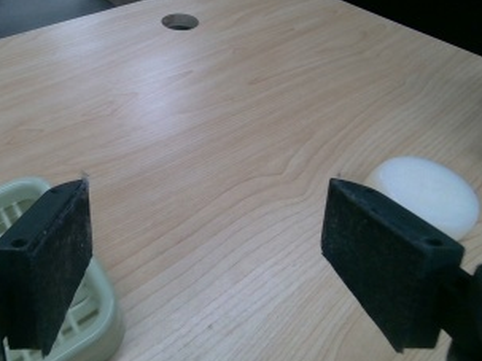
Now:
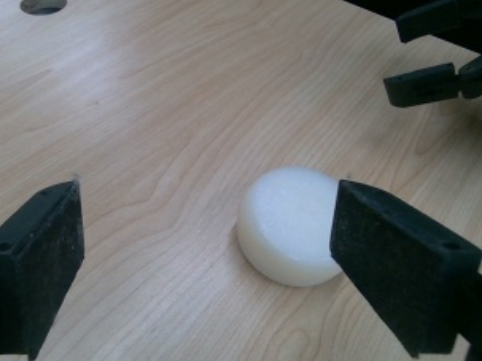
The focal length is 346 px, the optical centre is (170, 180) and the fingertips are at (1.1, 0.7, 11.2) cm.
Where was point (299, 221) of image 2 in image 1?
[424, 195]
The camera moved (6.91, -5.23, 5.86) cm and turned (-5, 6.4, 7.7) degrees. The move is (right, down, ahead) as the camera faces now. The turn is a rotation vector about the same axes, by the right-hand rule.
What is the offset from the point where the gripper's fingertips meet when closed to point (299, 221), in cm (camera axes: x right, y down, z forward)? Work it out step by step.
Match in image 1: (424, 195)
Lens distortion: small
With the camera's turn undone = (424, 195) rotated by (5, -6.4, -7.7) degrees = (368, 135)
Shift in y = 135 - 221 = -86 px
Pixels from centre = 135 - 180 = -45 px
Depth = (focal length * move down - pixels from centre * move ahead) / shift = (346 * (-5.23) - (-45) * 5.86) / (-86) = (-1809.58 - (-263.7)) / (-86) = -1545.88 / (-86) = 18.0 cm
Right of the camera = (x - centre x) * depth / focal length = (299 - 170) * 18.0 / 346 = 6.7 cm
Down from the camera = (y - centre y) * depth / focal length = (221 - 180) * 18.0 / 346 = 2.1 cm
Offset = (right, down, depth) - fingertips = (6.7, 2.1, 18.0) - (1.1, 0.7, 11.2) = (5.6, 1.4, 6.8) cm
Is that point where the fingertips would close? no
